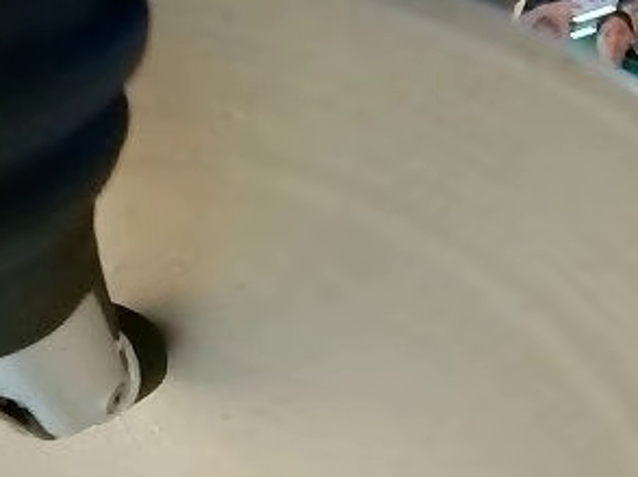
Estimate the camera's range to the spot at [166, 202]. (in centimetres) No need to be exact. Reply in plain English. Looking through the camera, the spot at [166, 202] is about 10 cm away.
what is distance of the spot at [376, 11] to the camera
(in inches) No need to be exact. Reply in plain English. Along the camera's viewing axis, the spot at [376, 11] is 3 in out.
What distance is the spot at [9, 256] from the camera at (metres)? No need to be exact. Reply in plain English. The range from the camera to the spot at [9, 256] is 0.06 m.
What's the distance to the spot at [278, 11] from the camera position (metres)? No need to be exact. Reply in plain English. The spot at [278, 11] has a depth from the camera of 0.07 m.
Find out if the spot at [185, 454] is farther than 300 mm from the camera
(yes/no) No.
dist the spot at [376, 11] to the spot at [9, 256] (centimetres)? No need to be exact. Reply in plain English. Between the spot at [376, 11] and the spot at [9, 256], the distance is 4 cm.
